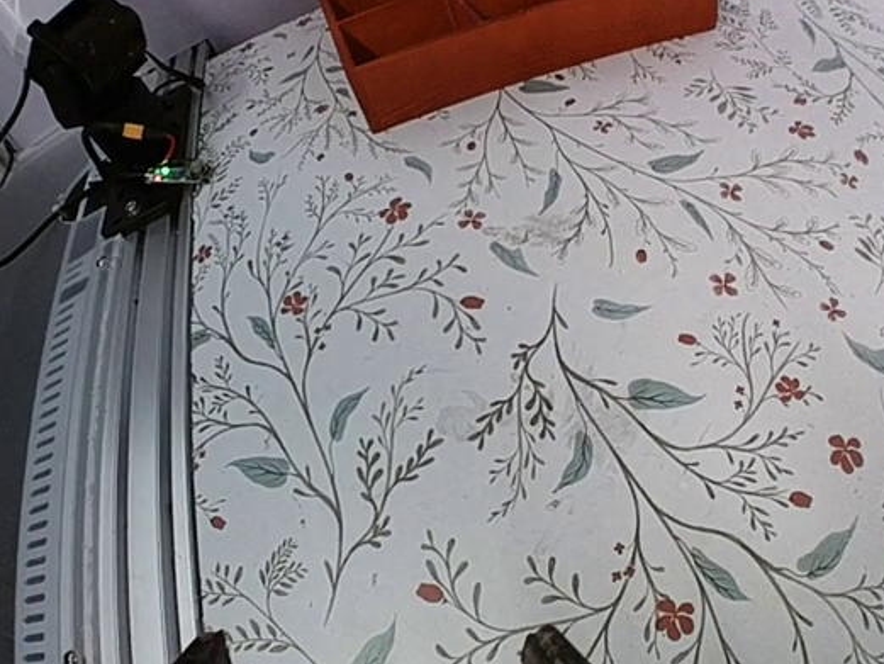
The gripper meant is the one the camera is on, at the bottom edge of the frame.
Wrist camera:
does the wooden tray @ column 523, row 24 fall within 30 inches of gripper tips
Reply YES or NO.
YES
